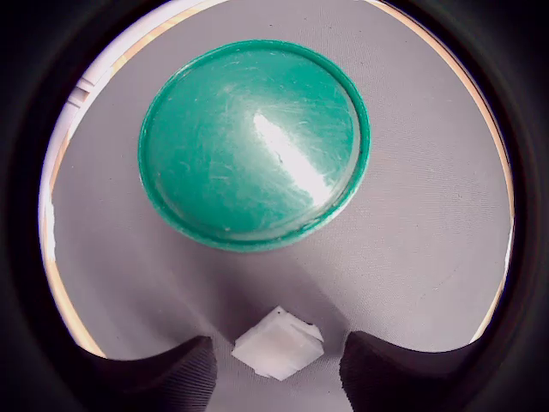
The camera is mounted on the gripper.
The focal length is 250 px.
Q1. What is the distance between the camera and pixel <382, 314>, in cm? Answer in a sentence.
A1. In this image, the depth of pixel <382, 314> is roughly 8.0 cm.

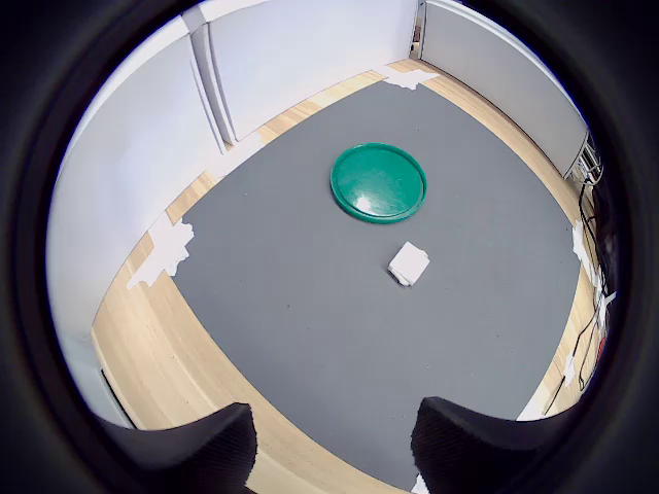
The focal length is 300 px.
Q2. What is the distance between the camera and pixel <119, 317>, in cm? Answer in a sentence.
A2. In this image, the depth of pixel <119, 317> is roughly 20.9 cm.

